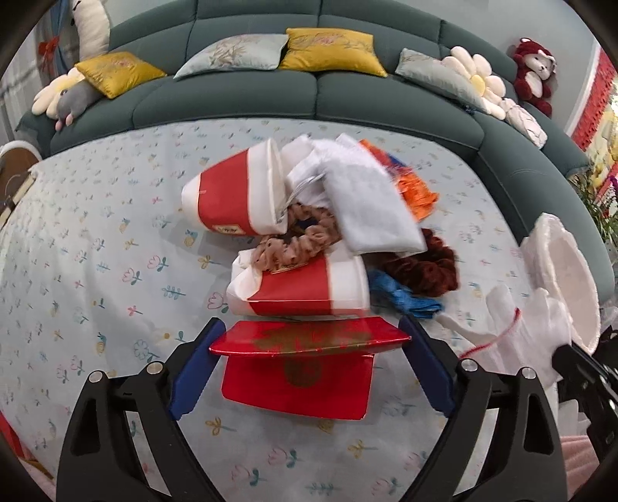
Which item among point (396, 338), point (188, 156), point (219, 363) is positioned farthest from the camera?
point (188, 156)

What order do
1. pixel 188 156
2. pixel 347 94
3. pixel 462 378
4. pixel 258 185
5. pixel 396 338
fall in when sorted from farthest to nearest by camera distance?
pixel 347 94 > pixel 188 156 > pixel 258 185 > pixel 396 338 > pixel 462 378

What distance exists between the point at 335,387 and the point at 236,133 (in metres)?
0.361

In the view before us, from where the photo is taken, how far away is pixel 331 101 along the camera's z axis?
26.14 inches

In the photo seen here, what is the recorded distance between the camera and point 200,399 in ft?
0.423

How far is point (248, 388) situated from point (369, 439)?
9.2 cm

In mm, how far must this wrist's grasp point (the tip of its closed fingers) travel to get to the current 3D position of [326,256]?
42

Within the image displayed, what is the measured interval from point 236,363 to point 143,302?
0.106 metres

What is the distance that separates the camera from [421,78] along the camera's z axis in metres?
0.702

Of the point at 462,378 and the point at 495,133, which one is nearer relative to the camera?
the point at 462,378

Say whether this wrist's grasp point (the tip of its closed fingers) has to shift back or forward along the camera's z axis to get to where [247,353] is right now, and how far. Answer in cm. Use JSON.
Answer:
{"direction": "back", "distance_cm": 4.2}

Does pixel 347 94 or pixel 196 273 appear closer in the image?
pixel 196 273

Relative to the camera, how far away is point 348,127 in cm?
36.8

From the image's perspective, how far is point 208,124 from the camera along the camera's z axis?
0.347 metres

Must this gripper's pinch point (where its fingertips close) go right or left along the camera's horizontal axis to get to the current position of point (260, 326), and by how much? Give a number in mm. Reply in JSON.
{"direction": "left", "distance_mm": 27}

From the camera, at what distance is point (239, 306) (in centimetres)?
13.6

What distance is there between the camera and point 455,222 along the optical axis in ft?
0.831

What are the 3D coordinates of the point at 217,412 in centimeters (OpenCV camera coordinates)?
(-6.2, 10.9, 12.6)

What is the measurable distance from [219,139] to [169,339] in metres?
0.292

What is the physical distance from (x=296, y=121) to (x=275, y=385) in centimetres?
38.7

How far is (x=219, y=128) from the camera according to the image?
1.113ft

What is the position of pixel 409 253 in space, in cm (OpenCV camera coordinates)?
(7.7, 0.2, 17.4)

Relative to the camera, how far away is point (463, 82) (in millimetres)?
669

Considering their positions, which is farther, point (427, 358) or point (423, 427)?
point (423, 427)

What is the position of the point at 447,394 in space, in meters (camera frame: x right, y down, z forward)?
(0.047, 0.049, 0.060)

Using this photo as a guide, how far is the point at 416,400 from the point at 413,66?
43.77 inches

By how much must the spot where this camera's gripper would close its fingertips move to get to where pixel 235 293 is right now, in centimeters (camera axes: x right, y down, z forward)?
(-4.5, -0.9, 0.7)
